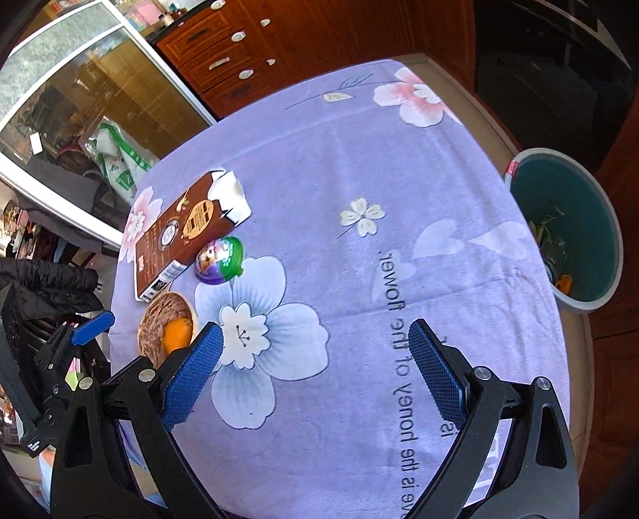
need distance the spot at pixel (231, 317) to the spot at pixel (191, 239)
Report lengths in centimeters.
The actual distance between the spot at pixel (231, 317) and the spot at pixel (191, 239) is close to 10.1 cm.
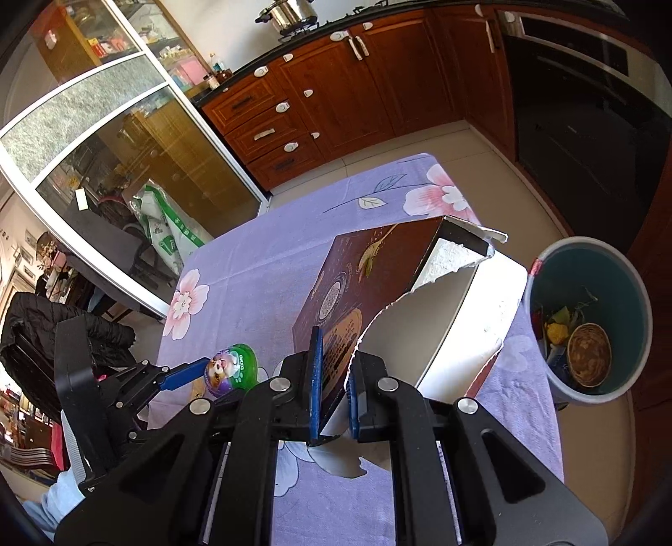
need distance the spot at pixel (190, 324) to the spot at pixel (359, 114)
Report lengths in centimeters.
The actual distance between the spot at pixel (190, 324) and the spot at pixel (359, 114) is close to 120.5 cm.
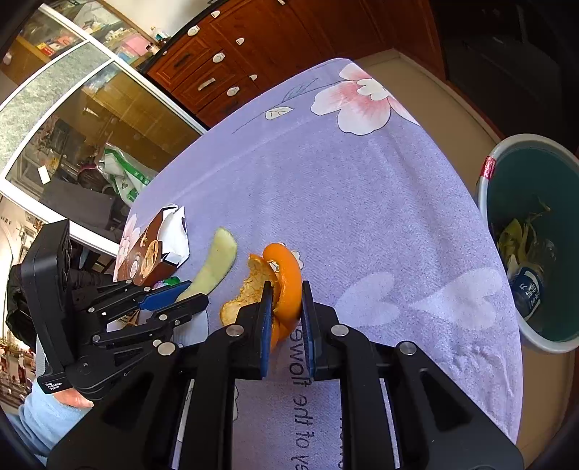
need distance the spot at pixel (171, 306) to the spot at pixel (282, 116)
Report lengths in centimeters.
The actual distance between the spot at pixel (171, 306) and the spot at pixel (282, 116) is close to 24.7 cm.
